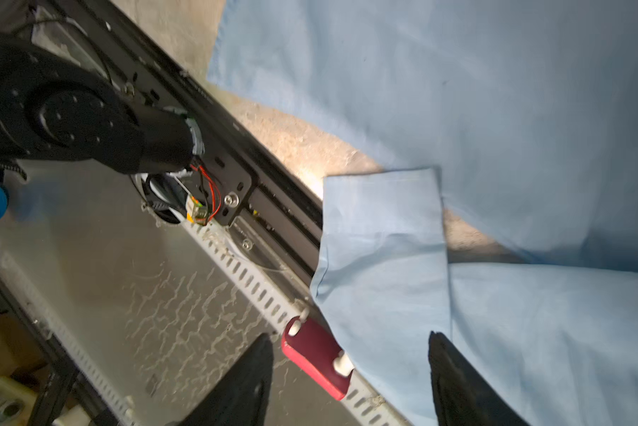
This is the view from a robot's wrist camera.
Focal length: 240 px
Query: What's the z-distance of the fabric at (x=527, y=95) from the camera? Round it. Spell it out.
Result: Eighteen centimetres.
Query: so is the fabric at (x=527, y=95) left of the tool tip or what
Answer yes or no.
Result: No.
